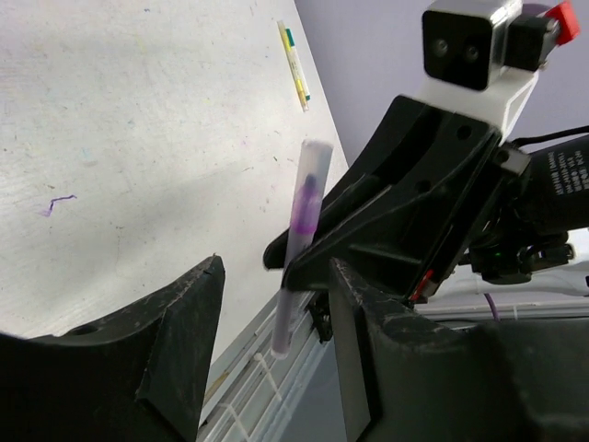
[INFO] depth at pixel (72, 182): 26.4 cm.
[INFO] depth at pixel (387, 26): 67.5 cm.
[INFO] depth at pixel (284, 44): 60.9 cm.
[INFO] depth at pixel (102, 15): 31.2 cm.
